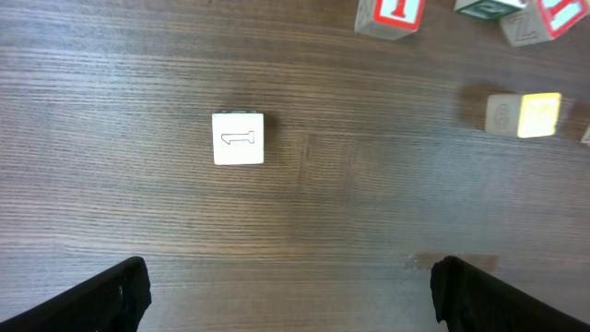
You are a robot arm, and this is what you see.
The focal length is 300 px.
Side of the gripper the yellow block at <539, 109> is on (as seen in the image): right
The sideways direction that takes the gripper away from the cube at <521, 115> is left.
